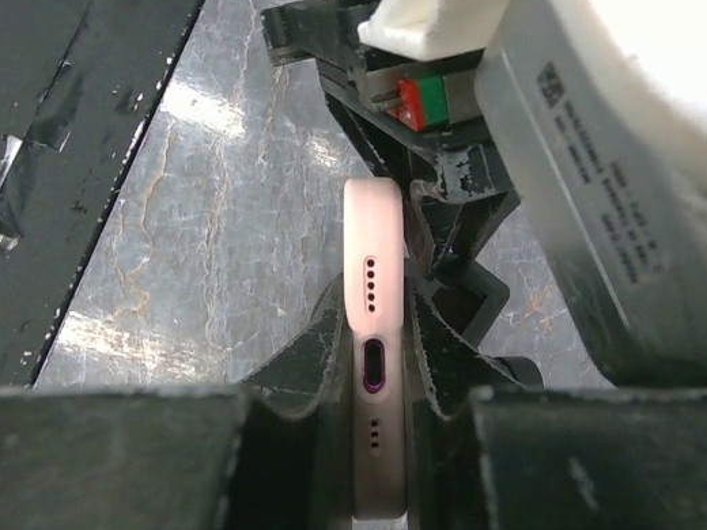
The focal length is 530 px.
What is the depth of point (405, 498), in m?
0.104
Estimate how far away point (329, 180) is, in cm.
37.1
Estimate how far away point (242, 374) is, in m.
0.347
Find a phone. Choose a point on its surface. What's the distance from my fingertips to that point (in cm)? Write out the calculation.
Where the fingertips would meet: pixel (380, 295), depth: about 14.9 cm
Phone: pixel (373, 200), depth: about 10.6 cm
Ahead = object depth - fingertip depth = 10.6 - 14.9 = -4.3 cm
Right of the fingertips: about -0.1 cm
Down from the fingertips: about -2.5 cm
Distance = sqrt(ahead^2 + right^2 + down^2) = sqrt((-4.3)^2 + (-0.1)^2 + (-2.5)^2) = 5.0 cm
